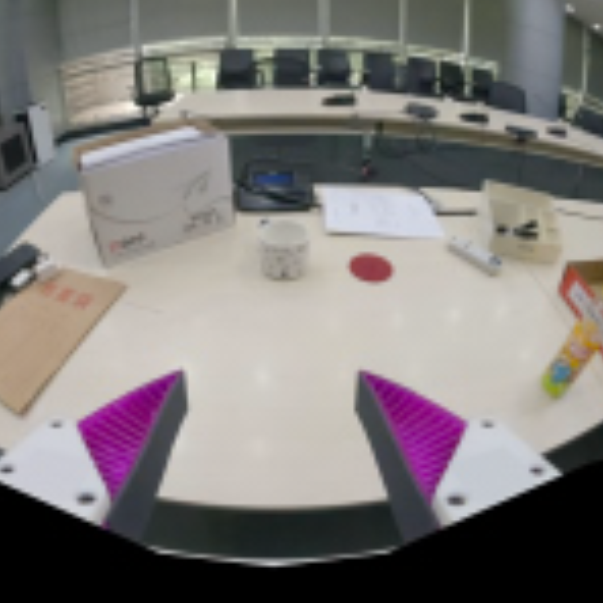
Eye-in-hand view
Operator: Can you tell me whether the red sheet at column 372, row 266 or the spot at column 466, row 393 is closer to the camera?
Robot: Of the red sheet at column 372, row 266 and the spot at column 466, row 393, the one in front from the camera's view is the spot at column 466, row 393.
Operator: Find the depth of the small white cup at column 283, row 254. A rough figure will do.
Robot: The camera is separated from the small white cup at column 283, row 254 by 0.63 m.
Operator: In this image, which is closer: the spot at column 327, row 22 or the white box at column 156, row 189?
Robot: Of the spot at column 327, row 22 and the white box at column 156, row 189, the shallower in depth is the white box at column 156, row 189.
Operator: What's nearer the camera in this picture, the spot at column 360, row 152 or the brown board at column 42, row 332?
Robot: Between the spot at column 360, row 152 and the brown board at column 42, row 332, the one that comes first in depth is the brown board at column 42, row 332.
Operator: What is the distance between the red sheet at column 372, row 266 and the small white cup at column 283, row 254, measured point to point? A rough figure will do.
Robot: As the crow flies, the red sheet at column 372, row 266 to the small white cup at column 283, row 254 is 0.20 m.
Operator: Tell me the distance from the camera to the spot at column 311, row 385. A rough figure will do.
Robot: In this image, the depth of the spot at column 311, row 385 is roughly 0.51 m.
